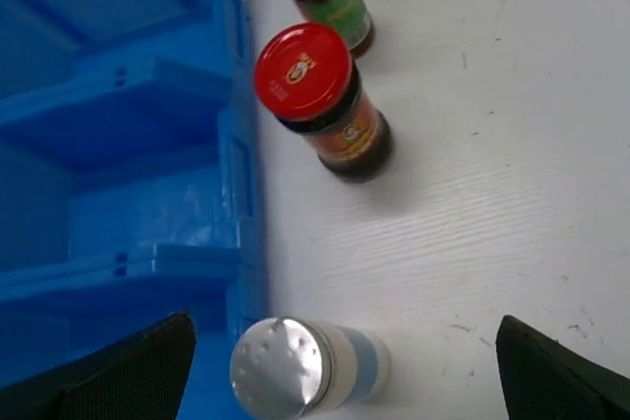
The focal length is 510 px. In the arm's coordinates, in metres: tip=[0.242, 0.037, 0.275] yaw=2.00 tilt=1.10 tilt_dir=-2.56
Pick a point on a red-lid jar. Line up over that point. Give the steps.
Red-lid jar: pixel (308, 83)
Going straight down, the gripper lands at: (453, 349)
Offset right in the image: about -0.070 m
Offset up in the image: about 0.162 m
Image right, in the arm's axes = (cos(yaw), sin(yaw)) = (cos(2.00), sin(2.00)) = (-0.416, 0.909)
Image up, in the arm's axes = (-sin(yaw), cos(yaw)) = (-0.909, -0.416)
Move = offset right * image right + offset up * image up = -0.070 * (-0.416, 0.909) + 0.162 * (-0.909, -0.416) = (-0.118, -0.131) m
New position = tip + move = (0.242, 0.037) + (-0.118, -0.131) = (0.124, -0.094) m
Distance to move = sqrt((-0.118)^2 + (-0.131)^2) = 0.176 m
Lined up already (within 0.02 m)? 0.176 >= 0.02, so no
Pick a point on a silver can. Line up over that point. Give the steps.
Silver can: pixel (294, 368)
Going straight down, the gripper lands at: (453, 349)
Offset right in the image: about -0.069 m
Offset up in the image: about -0.014 m
Image right, in the arm's axes = (cos(yaw), sin(yaw)) = (cos(2.00), sin(2.00)) = (-0.416, 0.909)
Image up, in the arm's axes = (-sin(yaw), cos(yaw)) = (-0.909, -0.416)
Move = offset right * image right + offset up * image up = -0.069 * (-0.416, 0.909) + (-0.014) * (-0.909, -0.416) = (0.041, -0.057) m
New position = tip + move = (0.242, 0.037) + (0.041, -0.057) = (0.283, -0.020) m
Distance to move = sqrt(0.041^2 + (-0.057)^2) = 0.070 m
Lined up already (within 0.02 m)? 0.070 >= 0.02, so no
